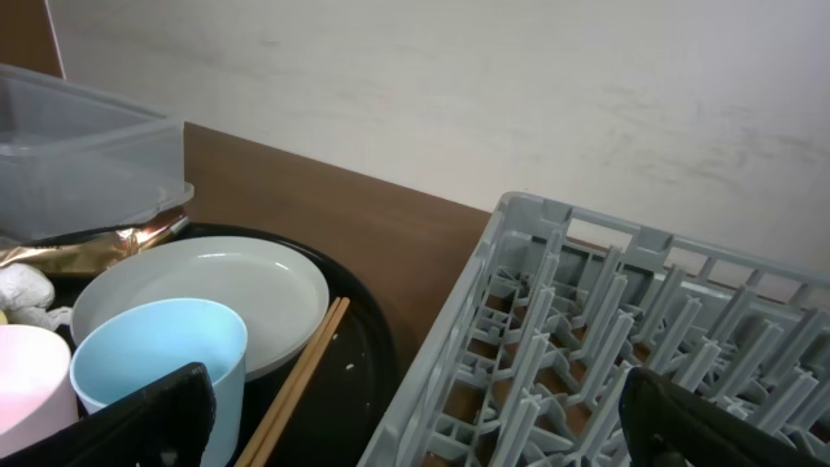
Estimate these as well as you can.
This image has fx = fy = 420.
[request] How far are you from the pink cup? Measure from the fingertips.
[reply] 17.6 centimeters
[request] Along the approach axis only, how far from the fingertips to the round black tray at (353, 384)?
[reply] 16.5 centimeters
[request] tcp to the foil wrapper along the approach axis, how far
[reply] 24.5 centimeters
[request] Need the left-right offset of the foil wrapper wrt the fingertips.
[reply] left: 28.8 centimeters
[request] Does the end effector need a leftward or rightward shift to align with the round black tray?
[reply] left
